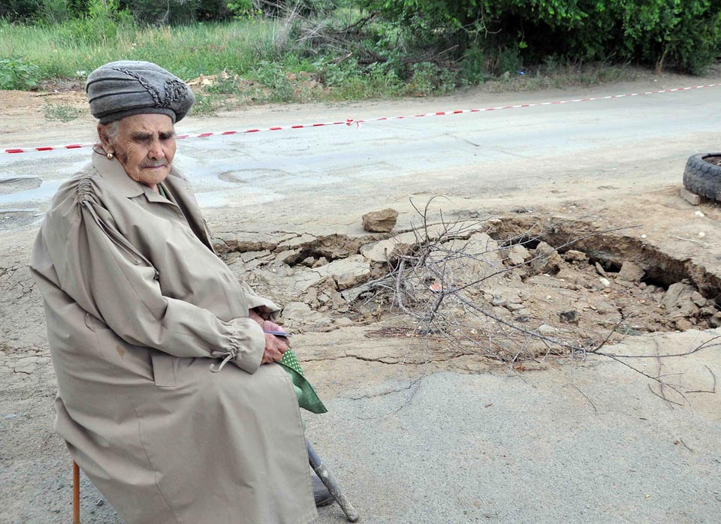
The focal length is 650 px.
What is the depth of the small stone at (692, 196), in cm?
632.0
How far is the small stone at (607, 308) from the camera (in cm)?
484.4
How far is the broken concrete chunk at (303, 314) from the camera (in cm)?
466.4
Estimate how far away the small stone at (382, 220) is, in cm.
566.8
